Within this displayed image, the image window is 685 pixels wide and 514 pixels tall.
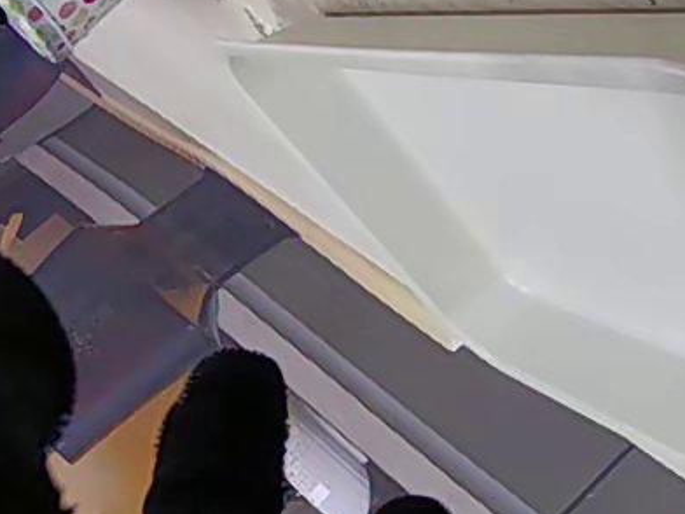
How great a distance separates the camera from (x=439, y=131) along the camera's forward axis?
39.4cm

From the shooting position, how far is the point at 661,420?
1.296ft

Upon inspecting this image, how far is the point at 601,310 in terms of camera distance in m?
0.418

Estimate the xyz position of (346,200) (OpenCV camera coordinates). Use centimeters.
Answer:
(0.2, -2.6, 44.1)

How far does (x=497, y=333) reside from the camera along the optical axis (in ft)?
1.573

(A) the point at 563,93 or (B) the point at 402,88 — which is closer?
(A) the point at 563,93

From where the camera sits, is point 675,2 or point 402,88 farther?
point 402,88

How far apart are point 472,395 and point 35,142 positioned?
510 mm

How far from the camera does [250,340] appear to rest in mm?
707

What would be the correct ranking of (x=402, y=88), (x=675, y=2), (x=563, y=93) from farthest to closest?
(x=402, y=88)
(x=563, y=93)
(x=675, y=2)

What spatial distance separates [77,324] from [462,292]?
40.0cm

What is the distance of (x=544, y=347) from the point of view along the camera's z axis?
45.7 centimetres

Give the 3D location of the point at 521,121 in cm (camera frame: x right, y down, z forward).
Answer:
(6.3, -4.7, 33.7)

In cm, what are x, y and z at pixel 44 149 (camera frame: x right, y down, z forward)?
(-27.9, -10.0, 90.2)

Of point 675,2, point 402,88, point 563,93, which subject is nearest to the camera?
point 675,2

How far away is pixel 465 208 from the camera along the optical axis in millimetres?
445

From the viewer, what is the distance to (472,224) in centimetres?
45.4

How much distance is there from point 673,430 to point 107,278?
517mm

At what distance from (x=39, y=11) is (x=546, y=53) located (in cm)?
33.3

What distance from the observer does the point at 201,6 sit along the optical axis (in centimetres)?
52.6

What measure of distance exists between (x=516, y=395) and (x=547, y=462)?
0.051 m

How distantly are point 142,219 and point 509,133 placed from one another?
1.686ft
